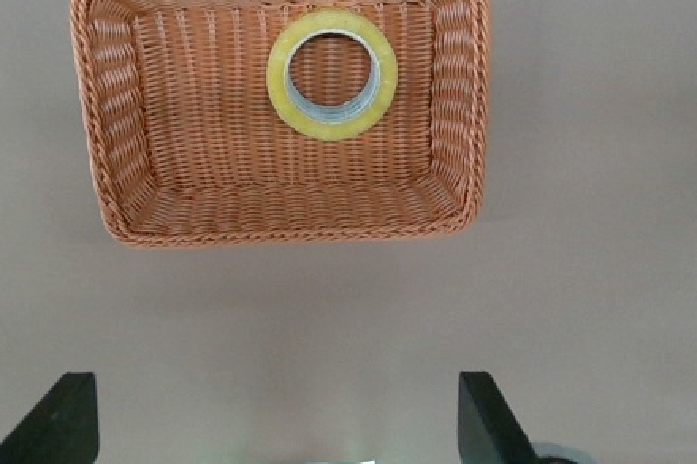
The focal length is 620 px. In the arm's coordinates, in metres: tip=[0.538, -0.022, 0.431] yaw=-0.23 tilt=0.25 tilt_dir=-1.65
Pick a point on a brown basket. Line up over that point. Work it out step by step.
Brown basket: at (198, 163)
Going straight down, the gripper lands at: (288, 83)
Error right in the image ≈ -0.090 m
Error up in the image ≈ -0.087 m
Image right, in the arm's axes = (cos(yaw), sin(yaw)) = (cos(-0.23), sin(-0.23)) = (0.974, -0.228)
Image up, in the arm's axes = (-sin(yaw), cos(yaw)) = (0.228, 0.974)
Move = error right · image right + error up · image up = -0.090 · (0.974, -0.228) + (-0.087) · (0.228, 0.974) = (-0.107, -0.064) m
Target = tip + move = (0.538, -0.022) + (-0.107, -0.064) = (0.431, -0.086) m
Distance to move = √((-0.107)² + (-0.064)²) = 0.125 m
Lined up to begin with (within 0.02 m)? 0.125 ≥ 0.02, so no
